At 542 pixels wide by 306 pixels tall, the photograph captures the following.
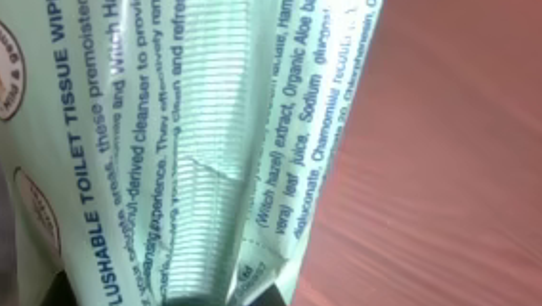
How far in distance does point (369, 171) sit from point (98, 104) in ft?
1.499

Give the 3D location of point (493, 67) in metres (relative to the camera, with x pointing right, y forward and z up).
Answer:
(0.180, 0.554, 0.072)

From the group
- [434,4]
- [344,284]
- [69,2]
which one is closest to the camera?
[69,2]

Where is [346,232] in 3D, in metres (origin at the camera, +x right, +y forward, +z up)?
(0.055, 0.509, -0.060)

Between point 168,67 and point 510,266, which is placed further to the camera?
point 510,266

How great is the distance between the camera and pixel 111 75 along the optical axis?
0.071m

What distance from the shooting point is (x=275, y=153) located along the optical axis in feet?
0.265

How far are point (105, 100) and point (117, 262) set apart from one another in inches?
0.76

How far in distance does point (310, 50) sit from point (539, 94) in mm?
530

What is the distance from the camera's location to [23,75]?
0.230 feet

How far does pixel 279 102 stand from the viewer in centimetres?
8.0

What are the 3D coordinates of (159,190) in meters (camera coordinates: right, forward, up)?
(-0.013, 0.074, -0.004)

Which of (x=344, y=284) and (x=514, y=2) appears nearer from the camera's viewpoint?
(x=344, y=284)

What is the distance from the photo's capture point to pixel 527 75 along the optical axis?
562 mm

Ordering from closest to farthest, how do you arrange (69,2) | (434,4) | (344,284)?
1. (69,2)
2. (344,284)
3. (434,4)

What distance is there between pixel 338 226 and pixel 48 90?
17.66 inches

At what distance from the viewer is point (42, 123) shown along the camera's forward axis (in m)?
0.071

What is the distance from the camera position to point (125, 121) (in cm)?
7.2

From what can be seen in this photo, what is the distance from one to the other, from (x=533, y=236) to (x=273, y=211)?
1.701 ft

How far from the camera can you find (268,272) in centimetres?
7.8

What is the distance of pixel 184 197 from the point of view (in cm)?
7.5

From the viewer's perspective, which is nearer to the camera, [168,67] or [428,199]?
[168,67]
